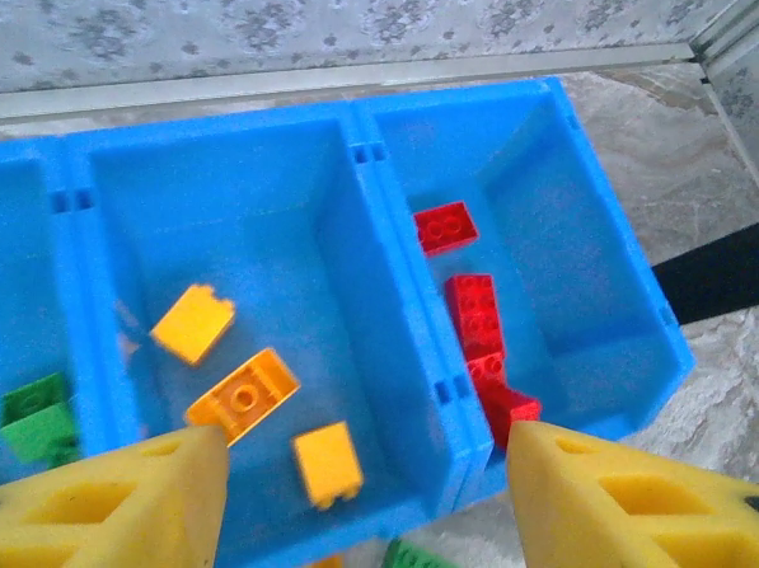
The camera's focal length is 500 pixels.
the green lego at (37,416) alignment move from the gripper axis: 18 centimetres to the left, 12 centimetres down.
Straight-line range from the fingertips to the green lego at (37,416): 25 centimetres.
